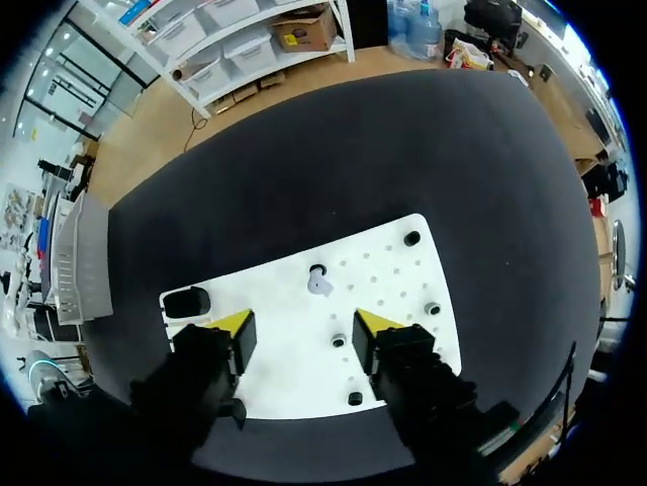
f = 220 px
The board @ (294, 376) has a depth from the camera of 0.16 m.
In camera coordinates, the spot at (167, 149) has a depth of 1.36 m.
In the comparison between the earbud @ (318, 282) and the spot at (359, 287), the closer to the camera is the earbud @ (318, 282).
The spot at (451, 225) has a depth from the camera of 0.16 m.
